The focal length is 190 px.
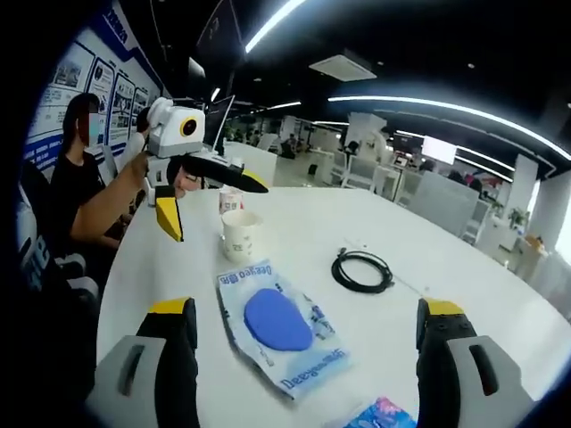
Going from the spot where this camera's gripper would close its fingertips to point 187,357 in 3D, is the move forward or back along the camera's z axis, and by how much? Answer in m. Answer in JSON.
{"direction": "back", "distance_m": 0.077}

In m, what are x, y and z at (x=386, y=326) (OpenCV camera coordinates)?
(0.134, 0.175, 0.246)

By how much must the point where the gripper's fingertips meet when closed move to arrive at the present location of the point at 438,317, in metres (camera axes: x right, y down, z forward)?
(0.058, -0.004, -0.060)

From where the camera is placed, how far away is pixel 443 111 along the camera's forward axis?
3070 mm

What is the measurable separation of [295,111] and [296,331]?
236.06 inches

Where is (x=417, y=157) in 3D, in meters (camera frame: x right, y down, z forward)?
(1.986, -1.042, 2.724)

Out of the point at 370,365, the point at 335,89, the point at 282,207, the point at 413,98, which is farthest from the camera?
the point at 335,89

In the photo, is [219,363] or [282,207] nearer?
[219,363]

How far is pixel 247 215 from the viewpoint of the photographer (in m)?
0.35

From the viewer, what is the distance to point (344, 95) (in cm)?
403.8

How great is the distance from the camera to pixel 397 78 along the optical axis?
8.359ft

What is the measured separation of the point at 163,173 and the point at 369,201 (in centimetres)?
88.7

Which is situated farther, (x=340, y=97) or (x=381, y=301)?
(x=340, y=97)

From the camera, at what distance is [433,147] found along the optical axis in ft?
8.22

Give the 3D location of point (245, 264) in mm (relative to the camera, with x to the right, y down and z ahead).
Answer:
(-108, 89, 343)

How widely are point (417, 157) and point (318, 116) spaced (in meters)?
3.46

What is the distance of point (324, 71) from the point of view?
9.638 ft

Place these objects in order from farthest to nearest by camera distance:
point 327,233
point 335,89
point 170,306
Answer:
point 335,89 → point 327,233 → point 170,306

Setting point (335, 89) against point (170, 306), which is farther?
point (335, 89)

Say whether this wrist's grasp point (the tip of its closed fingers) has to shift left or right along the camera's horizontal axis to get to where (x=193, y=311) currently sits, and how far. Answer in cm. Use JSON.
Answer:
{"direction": "left", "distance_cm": 7.9}

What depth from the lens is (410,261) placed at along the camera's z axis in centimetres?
44.1

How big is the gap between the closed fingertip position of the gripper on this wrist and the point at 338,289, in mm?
213

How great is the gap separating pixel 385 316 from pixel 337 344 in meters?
0.12

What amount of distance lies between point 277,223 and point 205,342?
38.0 cm

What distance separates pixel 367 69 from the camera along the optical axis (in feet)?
8.11

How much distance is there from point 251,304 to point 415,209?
1.25 meters

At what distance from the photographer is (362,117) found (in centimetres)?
456.5
